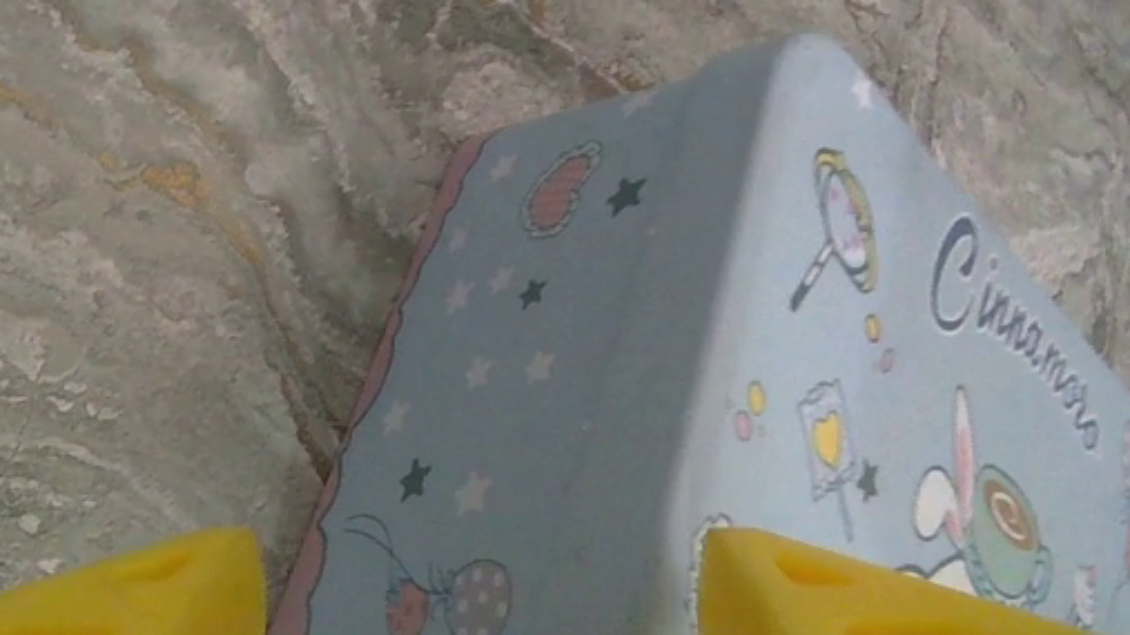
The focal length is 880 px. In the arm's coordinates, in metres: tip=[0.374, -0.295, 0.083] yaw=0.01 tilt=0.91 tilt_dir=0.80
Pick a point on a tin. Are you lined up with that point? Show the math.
Tin: pixel (680, 448)
Spot straight below the gripper: (208, 502)
Error right in the image ≈ 0.023 m
Error up in the image ≈ 0.013 m
Image right, in the arm's axes = (cos(yaw), sin(yaw)) = (cos(0.01), sin(0.01)) = (1.000, 0.010)
Image up, in the arm's axes = (-sin(yaw), cos(yaw)) = (-0.010, 1.000)
Move = error right * image right + error up * image up = 0.023 * (1.000, 0.010) + 0.013 * (-0.010, 1.000) = (0.023, 0.013) m
New position = tip + move = (0.374, -0.295) + (0.023, 0.013) = (0.397, -0.282) m
Length of the move = sqrt(0.023^2 + 0.013^2) = 0.026 m
Lined up (within 0.02 m)? 0.026 >= 0.02, so no
